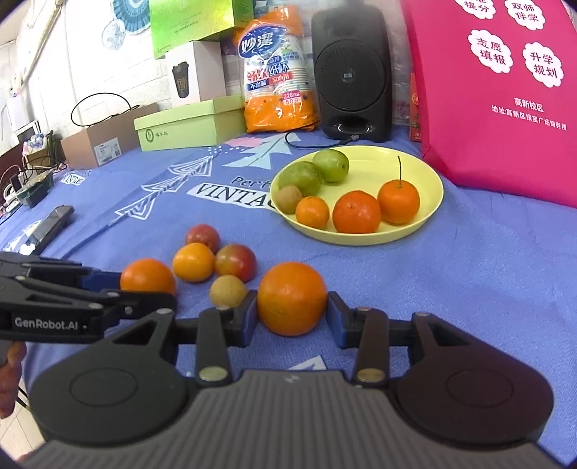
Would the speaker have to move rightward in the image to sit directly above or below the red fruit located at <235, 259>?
no
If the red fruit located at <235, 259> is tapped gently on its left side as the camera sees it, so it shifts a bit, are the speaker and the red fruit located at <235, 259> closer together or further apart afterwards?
closer together
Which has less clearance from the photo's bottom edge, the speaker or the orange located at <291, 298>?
the orange
